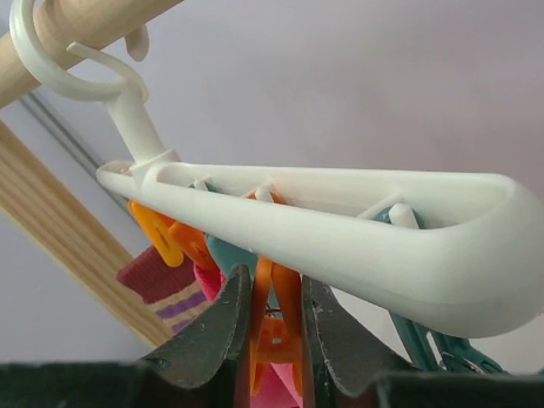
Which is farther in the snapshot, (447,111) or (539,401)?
(447,111)

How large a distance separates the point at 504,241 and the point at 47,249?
0.359 meters

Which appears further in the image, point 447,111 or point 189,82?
point 189,82

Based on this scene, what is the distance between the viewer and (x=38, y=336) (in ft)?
2.858

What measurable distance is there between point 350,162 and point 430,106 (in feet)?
0.434

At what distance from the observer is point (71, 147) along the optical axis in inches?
35.54

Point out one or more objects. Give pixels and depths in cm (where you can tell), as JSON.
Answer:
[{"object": "hanger bar", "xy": [387, 235]}, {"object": "orange clip", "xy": [288, 294], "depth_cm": 12.6}]

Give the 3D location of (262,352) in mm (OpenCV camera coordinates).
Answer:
(-3, 43, 131)

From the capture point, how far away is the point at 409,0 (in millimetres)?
369

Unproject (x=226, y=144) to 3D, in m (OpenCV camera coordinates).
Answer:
(-0.064, -0.084, 0.651)

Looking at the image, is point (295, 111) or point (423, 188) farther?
point (295, 111)

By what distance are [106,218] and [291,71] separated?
0.624 meters

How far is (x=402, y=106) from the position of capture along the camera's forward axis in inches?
17.38

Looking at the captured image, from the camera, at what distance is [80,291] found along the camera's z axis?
36.45 inches

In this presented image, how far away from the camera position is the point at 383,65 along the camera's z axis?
1.381 ft

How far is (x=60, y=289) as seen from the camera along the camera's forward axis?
90.0 centimetres

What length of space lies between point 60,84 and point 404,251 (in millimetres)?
171

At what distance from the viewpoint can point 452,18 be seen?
0.361 meters
